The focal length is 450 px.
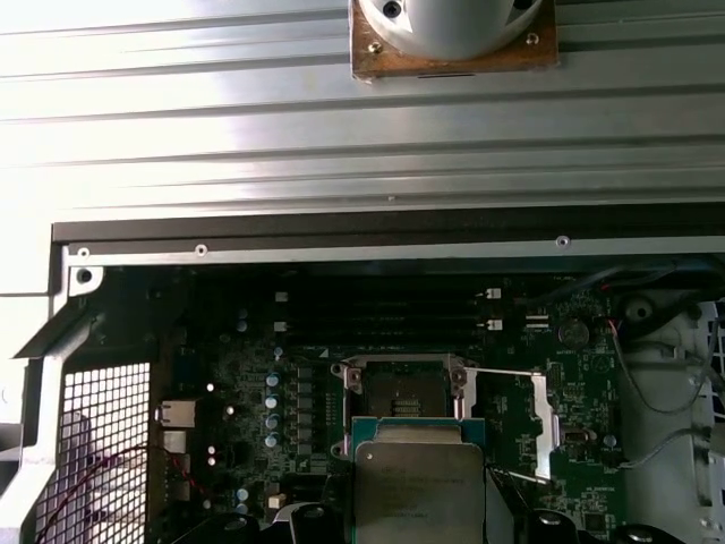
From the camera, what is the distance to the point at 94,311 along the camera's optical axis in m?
0.20

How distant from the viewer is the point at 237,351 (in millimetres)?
322

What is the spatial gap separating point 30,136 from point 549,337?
0.44 metres

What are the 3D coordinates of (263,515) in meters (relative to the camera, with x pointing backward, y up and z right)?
(-0.306, -0.163, -0.068)

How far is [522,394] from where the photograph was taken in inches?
11.92

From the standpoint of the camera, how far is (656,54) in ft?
1.12

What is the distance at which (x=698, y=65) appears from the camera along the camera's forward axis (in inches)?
13.26

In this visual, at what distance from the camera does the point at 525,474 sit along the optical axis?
11.68 inches

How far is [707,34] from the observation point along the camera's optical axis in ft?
1.11

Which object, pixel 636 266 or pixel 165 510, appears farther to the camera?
pixel 165 510

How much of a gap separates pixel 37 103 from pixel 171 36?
12.6 cm

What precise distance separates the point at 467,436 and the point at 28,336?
0.591 feet

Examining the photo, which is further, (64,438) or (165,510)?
(165,510)

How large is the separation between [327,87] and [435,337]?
0.698ft

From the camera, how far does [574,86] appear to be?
343 millimetres

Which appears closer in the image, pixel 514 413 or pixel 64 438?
pixel 64 438

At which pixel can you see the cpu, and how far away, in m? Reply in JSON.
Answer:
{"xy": [417, 491], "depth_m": 0.150}

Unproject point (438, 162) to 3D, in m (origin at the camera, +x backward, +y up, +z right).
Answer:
(-0.345, 0.087, 0.058)

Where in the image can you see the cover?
[543, 422]
